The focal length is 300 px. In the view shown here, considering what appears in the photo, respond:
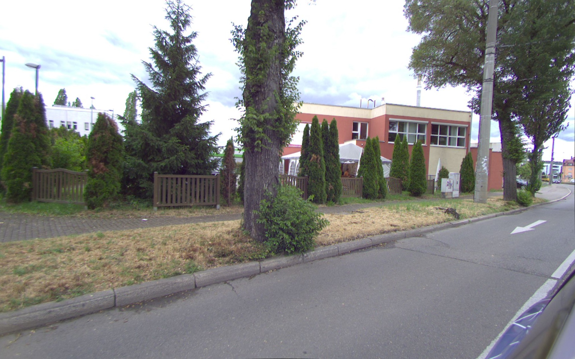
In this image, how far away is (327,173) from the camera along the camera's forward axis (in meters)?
12.6

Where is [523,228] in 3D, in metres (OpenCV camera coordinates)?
(7.50, 1.58, 9.31)

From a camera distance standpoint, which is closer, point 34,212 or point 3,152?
point 34,212

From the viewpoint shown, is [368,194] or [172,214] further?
[368,194]

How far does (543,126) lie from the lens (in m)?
20.6

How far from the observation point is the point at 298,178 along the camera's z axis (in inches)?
466

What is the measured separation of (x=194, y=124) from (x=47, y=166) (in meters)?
4.64

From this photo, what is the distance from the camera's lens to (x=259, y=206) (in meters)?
5.13

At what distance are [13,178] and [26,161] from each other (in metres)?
0.55

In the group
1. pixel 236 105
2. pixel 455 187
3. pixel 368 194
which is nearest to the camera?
pixel 236 105

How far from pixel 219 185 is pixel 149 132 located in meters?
3.03

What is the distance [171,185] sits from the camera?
8.88m

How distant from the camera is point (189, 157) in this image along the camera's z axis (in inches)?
380

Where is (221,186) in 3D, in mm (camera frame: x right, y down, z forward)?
(-2153, 348, 10220)

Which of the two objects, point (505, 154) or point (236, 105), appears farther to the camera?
point (505, 154)

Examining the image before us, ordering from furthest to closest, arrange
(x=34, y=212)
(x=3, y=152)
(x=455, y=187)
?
1. (x=455, y=187)
2. (x=3, y=152)
3. (x=34, y=212)

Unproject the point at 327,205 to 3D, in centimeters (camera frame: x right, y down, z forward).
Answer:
(180, 114, 1213)

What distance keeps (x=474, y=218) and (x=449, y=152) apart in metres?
18.0

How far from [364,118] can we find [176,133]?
2052 cm

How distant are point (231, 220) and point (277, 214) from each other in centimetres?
238

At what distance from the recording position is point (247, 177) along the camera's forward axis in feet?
17.4

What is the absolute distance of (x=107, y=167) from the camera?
8.26 meters

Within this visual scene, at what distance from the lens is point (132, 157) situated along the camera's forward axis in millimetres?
9679
